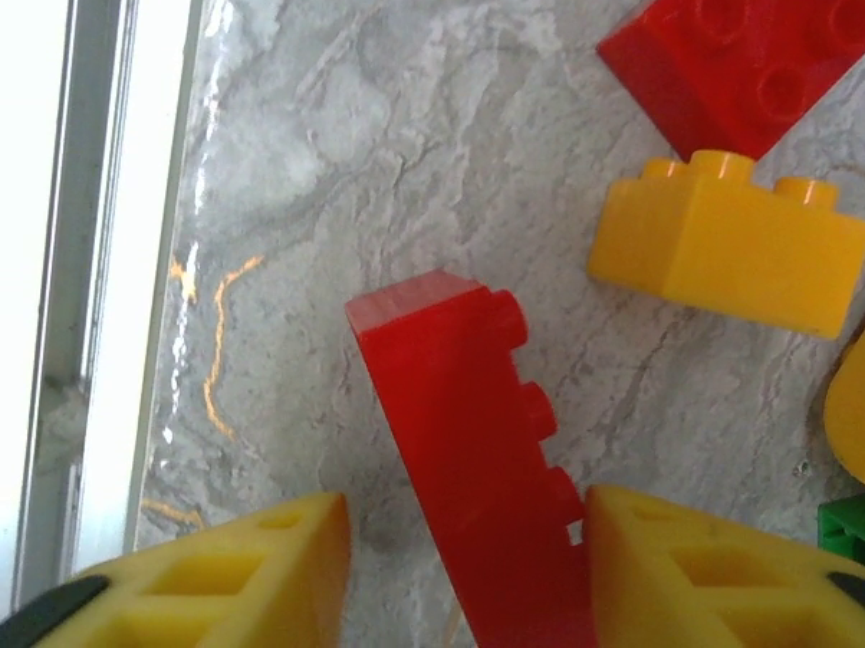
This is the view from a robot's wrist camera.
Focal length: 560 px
- If the long red brick at (x=460, y=433) shifted slightly left in the frame, would the horizontal distance between the long red brick at (x=460, y=433) and the square red brick at (x=740, y=45) shrink?
- no
- In a coordinate system for this image where y increases upward, would the square red brick at (x=740, y=45) get a higher y value than the long red brick at (x=460, y=433)?
- yes
- Suppose the picture is rotated 180 degrees. Which side of the gripper would the square red brick at (x=740, y=45) then be on, right or left?
- left
- Pulling a blind down over this picture from the top, which disappears first: the long red brick at (x=460, y=433) or the square red brick at (x=740, y=45)?
- the square red brick
- If the long red brick at (x=460, y=433) is dragged toward the yellow brick at (x=727, y=239), which side of the long red brick at (x=460, y=433) leads, left or right?
- right
